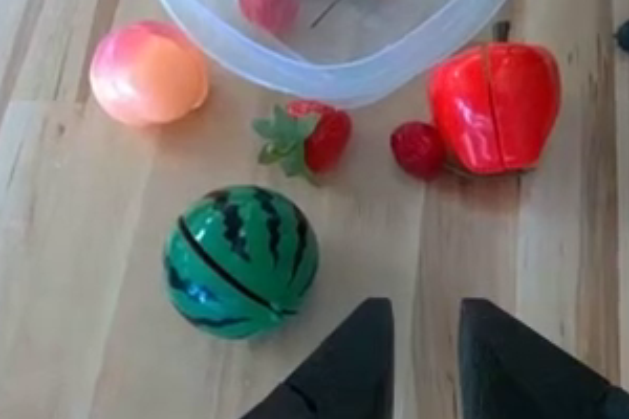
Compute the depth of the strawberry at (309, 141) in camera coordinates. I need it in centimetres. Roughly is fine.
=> About 31 centimetres from the camera.
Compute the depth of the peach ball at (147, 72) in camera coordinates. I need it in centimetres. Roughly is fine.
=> About 31 centimetres from the camera.
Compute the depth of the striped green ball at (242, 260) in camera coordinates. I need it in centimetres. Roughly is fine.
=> About 25 centimetres from the camera.
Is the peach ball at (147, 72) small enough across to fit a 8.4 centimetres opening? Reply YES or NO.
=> YES
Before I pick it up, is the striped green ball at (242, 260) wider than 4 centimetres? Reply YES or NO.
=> YES
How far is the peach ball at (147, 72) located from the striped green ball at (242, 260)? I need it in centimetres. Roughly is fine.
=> The distance is about 12 centimetres.
